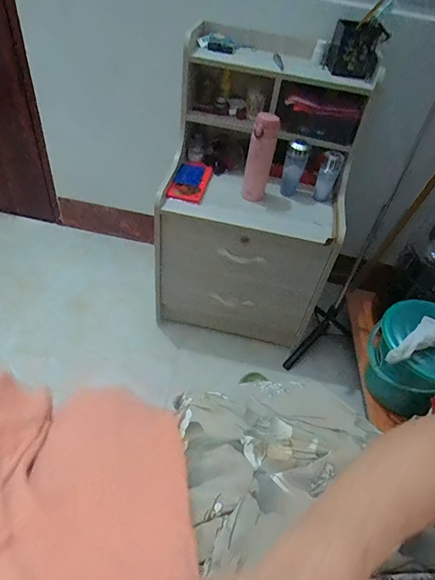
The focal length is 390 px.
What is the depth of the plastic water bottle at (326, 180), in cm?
105.6
